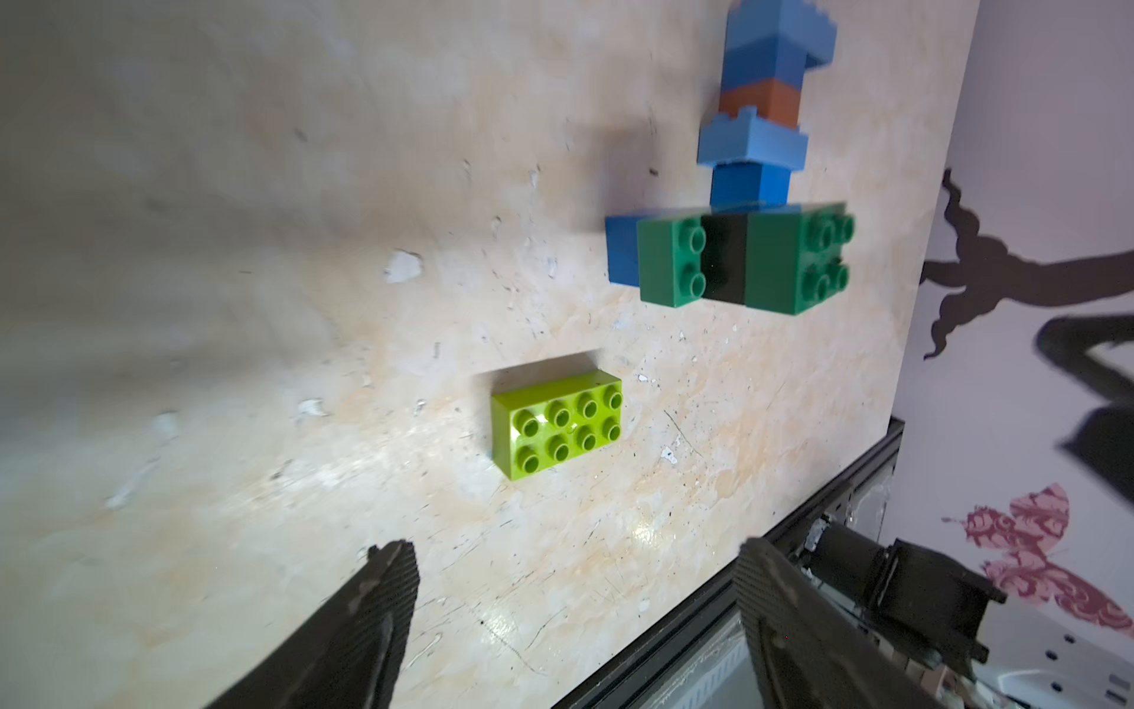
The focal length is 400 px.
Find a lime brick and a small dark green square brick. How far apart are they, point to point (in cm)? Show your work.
Lime brick: pixel (557, 419), depth ≈ 17.9 cm
Small dark green square brick: pixel (671, 240), depth ≈ 14.8 cm
Gap in the image plane ≈ 8.1 cm
Depth gap = 17.9 − 14.8 = 3.1 cm
Total distance = √(gap in the image plane² + depth gap²) = √(8.1² + 3.1²) = 8.7 cm
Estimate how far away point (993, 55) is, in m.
0.495
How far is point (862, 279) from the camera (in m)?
0.416
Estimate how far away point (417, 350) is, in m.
0.154
